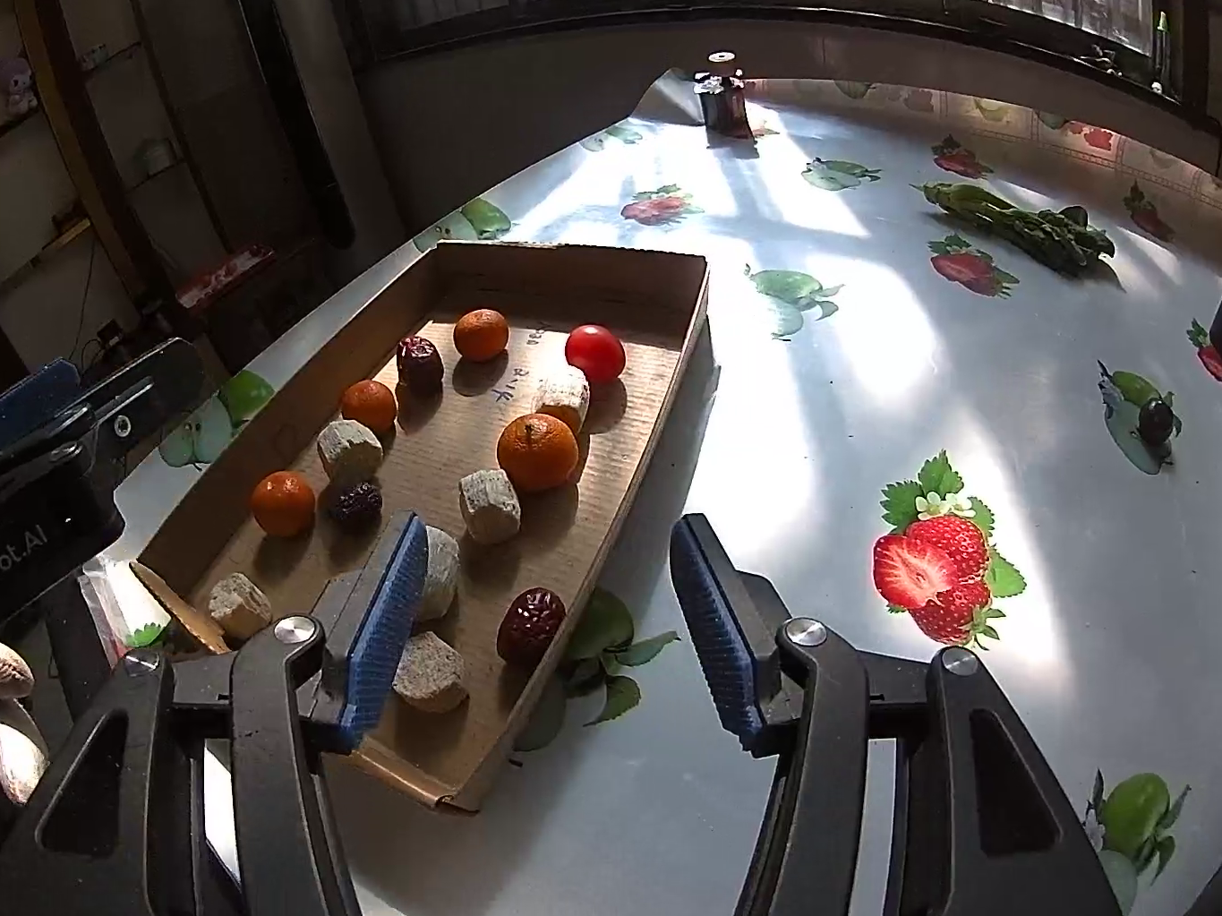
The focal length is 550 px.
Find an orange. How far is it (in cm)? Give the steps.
Location: (536, 450)
Opposite edges: (497, 452), (578, 452)
Apparent size = 578 − 497 = 81 px
True size ≈ 3.5 cm
Distance from the camera = focal length × true size ÷ apparent size = 550 × 3.5 ÷ 81 = 23.8 cm
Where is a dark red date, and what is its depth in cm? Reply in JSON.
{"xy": [532, 620], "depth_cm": 17.8}
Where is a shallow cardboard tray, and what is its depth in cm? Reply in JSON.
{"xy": [651, 297], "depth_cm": 33.5}
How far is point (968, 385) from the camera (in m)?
0.23
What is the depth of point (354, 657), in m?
0.07
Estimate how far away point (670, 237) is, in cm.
41.0
